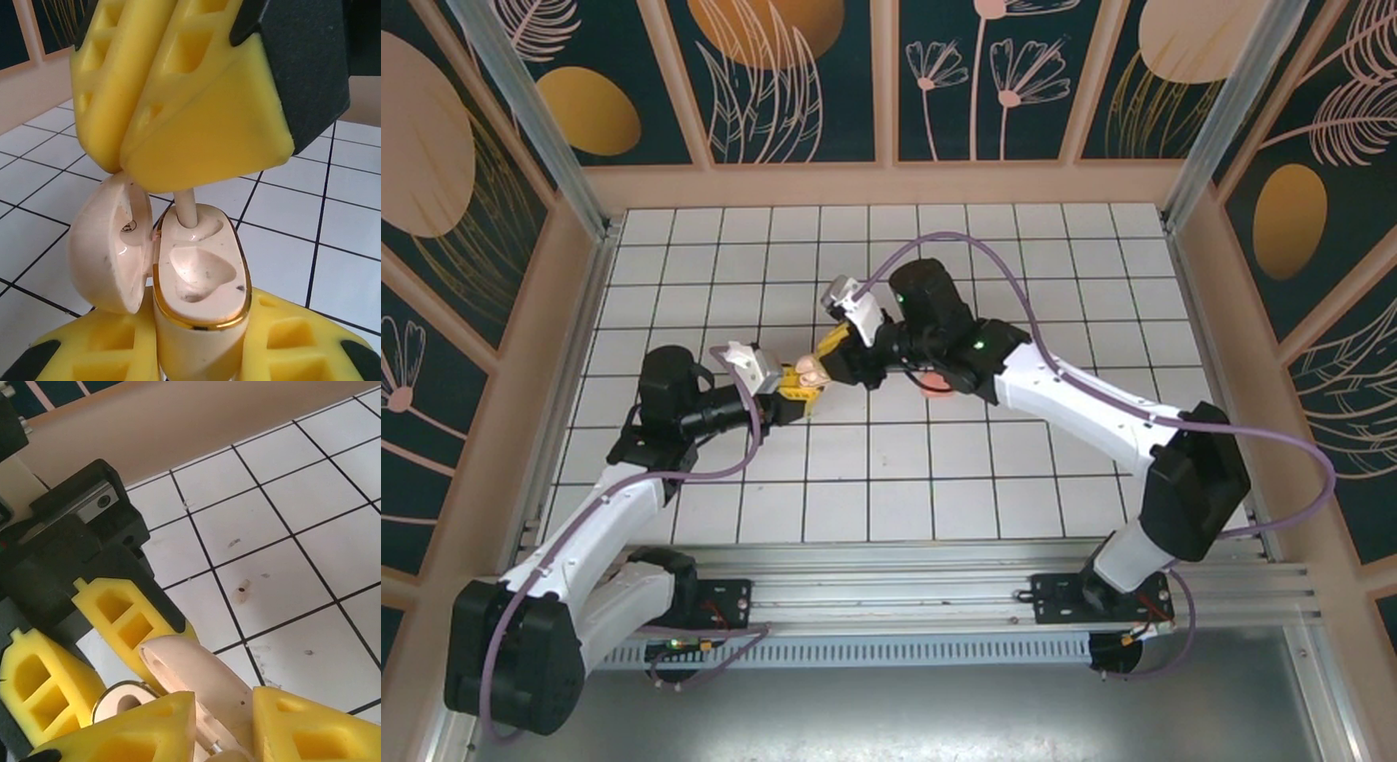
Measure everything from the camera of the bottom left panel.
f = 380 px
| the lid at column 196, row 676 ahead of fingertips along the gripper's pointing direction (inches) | 0.4 |
